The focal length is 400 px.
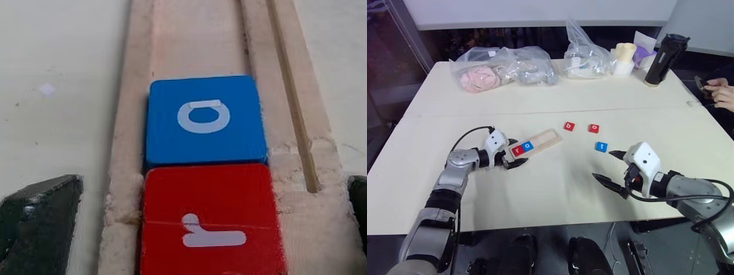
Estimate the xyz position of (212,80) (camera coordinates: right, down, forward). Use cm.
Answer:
(0.8, -1.7, 12.0)

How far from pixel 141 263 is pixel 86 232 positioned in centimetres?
2.0

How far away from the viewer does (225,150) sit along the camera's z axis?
102mm

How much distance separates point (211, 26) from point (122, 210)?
3.26 inches

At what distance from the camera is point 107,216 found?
97 millimetres

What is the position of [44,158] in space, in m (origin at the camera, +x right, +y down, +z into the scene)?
(-0.040, 0.006, 0.113)

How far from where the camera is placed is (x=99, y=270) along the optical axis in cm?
8.8

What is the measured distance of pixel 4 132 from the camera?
0.120 meters

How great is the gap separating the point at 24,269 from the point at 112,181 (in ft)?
0.129

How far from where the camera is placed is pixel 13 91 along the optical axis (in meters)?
0.132

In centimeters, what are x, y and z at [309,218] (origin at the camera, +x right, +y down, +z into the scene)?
(3.1, 2.0, 9.6)

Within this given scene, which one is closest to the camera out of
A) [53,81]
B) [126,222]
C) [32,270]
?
[32,270]

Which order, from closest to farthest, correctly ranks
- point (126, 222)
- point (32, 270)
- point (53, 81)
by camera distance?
1. point (32, 270)
2. point (126, 222)
3. point (53, 81)

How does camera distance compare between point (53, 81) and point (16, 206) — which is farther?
point (53, 81)

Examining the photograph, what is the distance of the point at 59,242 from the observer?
0.086 metres

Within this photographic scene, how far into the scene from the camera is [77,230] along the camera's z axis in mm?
97

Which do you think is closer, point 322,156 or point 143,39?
point 322,156

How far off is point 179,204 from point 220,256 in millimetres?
16

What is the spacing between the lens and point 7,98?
130 millimetres

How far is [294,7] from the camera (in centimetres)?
15.3

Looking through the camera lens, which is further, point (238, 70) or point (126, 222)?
point (238, 70)

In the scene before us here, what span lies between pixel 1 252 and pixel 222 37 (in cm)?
10.8

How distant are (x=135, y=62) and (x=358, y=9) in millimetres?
89
